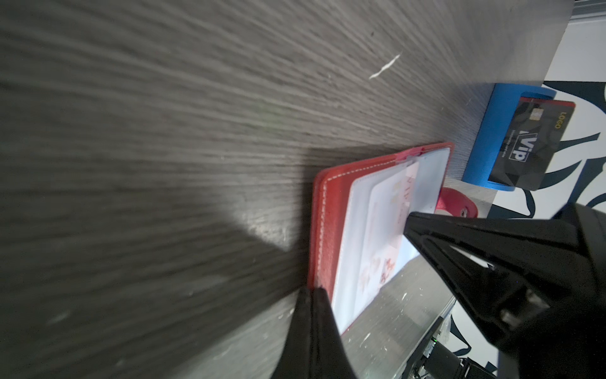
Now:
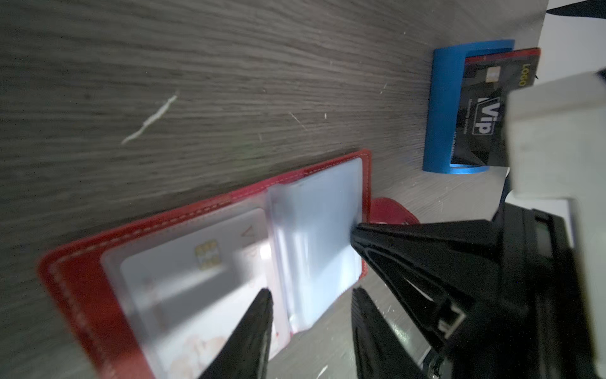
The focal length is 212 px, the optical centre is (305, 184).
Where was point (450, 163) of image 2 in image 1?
[487, 179]
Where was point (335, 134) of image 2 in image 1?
[442, 124]
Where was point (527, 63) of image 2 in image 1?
[564, 112]
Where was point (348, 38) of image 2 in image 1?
[472, 51]
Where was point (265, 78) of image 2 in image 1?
[436, 61]
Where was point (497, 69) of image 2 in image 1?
[540, 111]
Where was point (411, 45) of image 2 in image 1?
[489, 72]
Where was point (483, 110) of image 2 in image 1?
[522, 141]
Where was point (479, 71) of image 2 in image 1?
[526, 109]
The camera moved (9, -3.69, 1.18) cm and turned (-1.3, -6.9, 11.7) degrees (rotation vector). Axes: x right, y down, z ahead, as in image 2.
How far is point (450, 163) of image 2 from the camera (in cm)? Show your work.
Match in image 1: (487, 179)
Lens distortion: small
With the camera's turn undone = (487, 179) rotated by (1.3, 6.9, -11.7) degrees = (531, 129)
Shift in x = 531 - 450 = 81 px
Pixels from centre = 531 - 305 = 226 px
Depth = (focal length * move right - pixels from centre * move ahead) / shift = (212 * 9 - 226 * 1.18) / 81 = (1908 - 266.68) / 81 = 1641.32 / 81 = 20.3 cm
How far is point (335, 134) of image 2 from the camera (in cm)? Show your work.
Match in image 1: (442, 124)
Lens distortion: small
With the camera's turn undone = (442, 124) rotated by (1.3, 6.9, -11.7) degrees = (465, 81)
Shift in x = 465 - 335 = 130 px
Pixels from centre = 465 - 305 = 160 px
Depth = (focal length * move right - pixels from centre * move ahead) / shift = (212 * 9 - 160 * 1.18) / 130 = (1908 - 188.8) / 130 = 1719.2 / 130 = 13.2 cm
